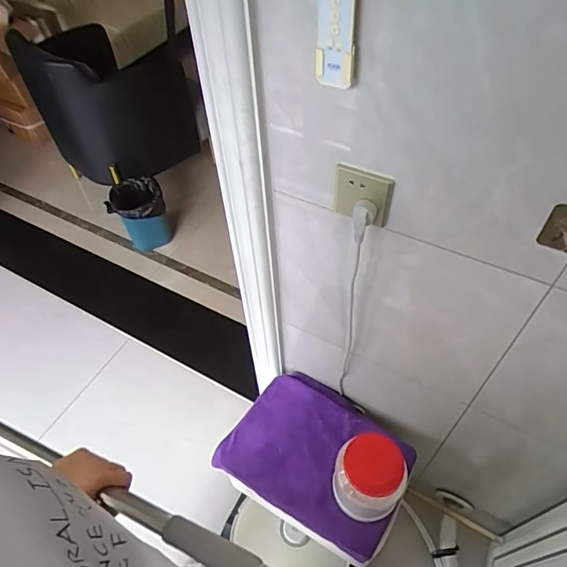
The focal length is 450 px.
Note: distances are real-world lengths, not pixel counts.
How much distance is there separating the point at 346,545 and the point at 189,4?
1059mm

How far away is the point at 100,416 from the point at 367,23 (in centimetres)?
168.2

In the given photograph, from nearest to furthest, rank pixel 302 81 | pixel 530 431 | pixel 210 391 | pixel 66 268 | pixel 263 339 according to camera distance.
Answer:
1. pixel 302 81
2. pixel 530 431
3. pixel 263 339
4. pixel 210 391
5. pixel 66 268

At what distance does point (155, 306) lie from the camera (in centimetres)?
205.9

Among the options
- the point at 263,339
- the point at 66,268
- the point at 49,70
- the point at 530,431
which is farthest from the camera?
the point at 66,268

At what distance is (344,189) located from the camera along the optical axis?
680mm

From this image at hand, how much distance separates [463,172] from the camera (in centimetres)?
57.2

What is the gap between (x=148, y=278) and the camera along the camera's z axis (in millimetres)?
2147

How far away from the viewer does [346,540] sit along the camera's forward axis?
3.212 ft

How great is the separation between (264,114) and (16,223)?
2.413 meters

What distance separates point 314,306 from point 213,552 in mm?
572

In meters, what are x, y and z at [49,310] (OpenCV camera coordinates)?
(-1.111, 0.127, 2.123)

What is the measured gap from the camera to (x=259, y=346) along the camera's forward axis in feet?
4.111

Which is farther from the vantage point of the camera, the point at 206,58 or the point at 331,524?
the point at 331,524

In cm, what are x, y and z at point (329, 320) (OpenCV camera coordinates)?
(10.5, 8.4, 101.6)

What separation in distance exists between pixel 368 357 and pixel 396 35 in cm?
68.5

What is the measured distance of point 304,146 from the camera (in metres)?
0.659

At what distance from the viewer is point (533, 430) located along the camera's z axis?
2.906 feet

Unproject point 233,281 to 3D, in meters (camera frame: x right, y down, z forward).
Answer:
(-0.236, -0.010, 2.095)

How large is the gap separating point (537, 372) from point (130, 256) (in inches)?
75.51

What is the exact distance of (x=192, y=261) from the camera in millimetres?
2207

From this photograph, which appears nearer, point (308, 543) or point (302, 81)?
point (302, 81)
